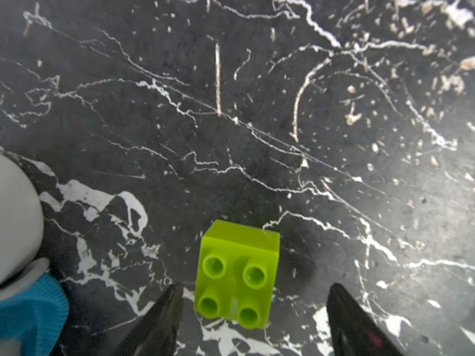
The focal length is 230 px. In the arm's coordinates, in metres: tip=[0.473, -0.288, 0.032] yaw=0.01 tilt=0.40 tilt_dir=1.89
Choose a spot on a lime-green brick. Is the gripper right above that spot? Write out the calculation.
Lime-green brick: at (237, 276)
Going straight down, the gripper lands at: (257, 298)
Error right in the picture ≈ -0.007 m
Error up in the picture ≈ 0.011 m
Picture right, in the arm's axes = (cos(yaw), sin(yaw)) = (cos(0.01), sin(0.01)) = (1.000, 0.010)
Picture up, in the arm's axes = (-sin(yaw), cos(yaw)) = (-0.010, 1.000)
Move = error right × picture right + error up × picture up = -0.007 × (1.000, 0.010) + 0.011 × (-0.010, 1.000) = (-0.007, 0.011) m
Target = tip + move = (0.473, -0.288) + (-0.007, 0.011) = (0.466, -0.277) m
Length of the move = √((-0.007)² + 0.011²) = 0.013 m
Lined up (within 0.02 m)? 0.013 < 0.02, so yes
